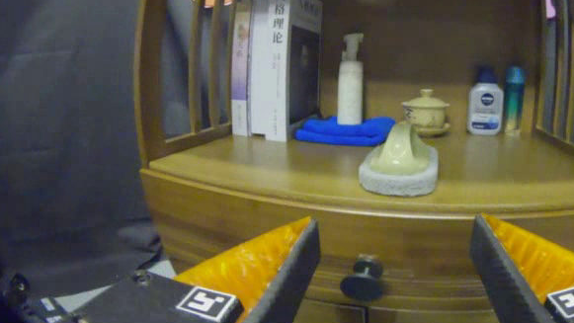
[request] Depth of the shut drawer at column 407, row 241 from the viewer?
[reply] Looks like 25.4 cm.
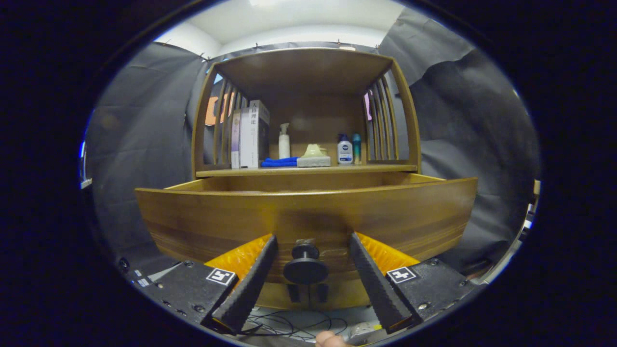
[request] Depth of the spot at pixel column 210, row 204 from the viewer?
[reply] Looks like 13.1 cm.
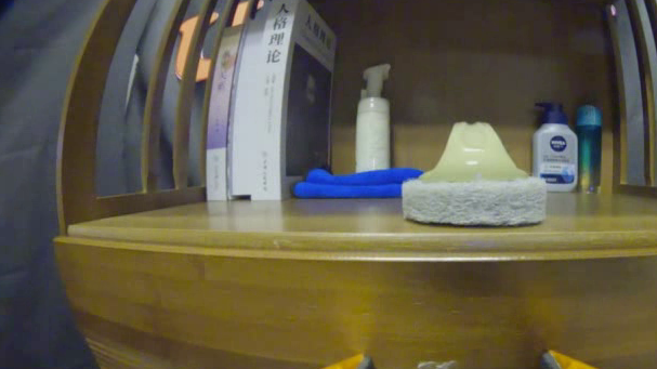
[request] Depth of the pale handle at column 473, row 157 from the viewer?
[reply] Looks like 15.0 cm.
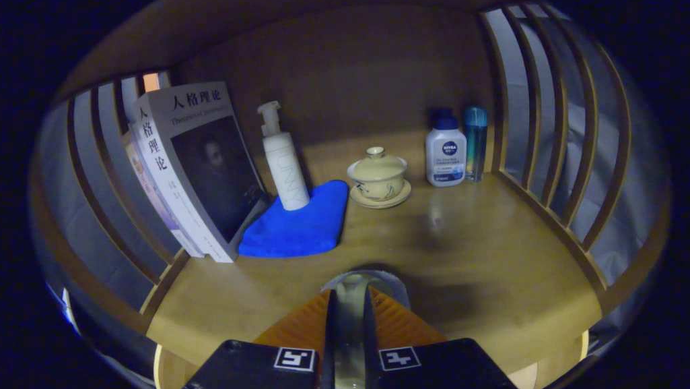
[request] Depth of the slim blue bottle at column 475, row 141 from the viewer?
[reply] Looks like 28.0 cm.
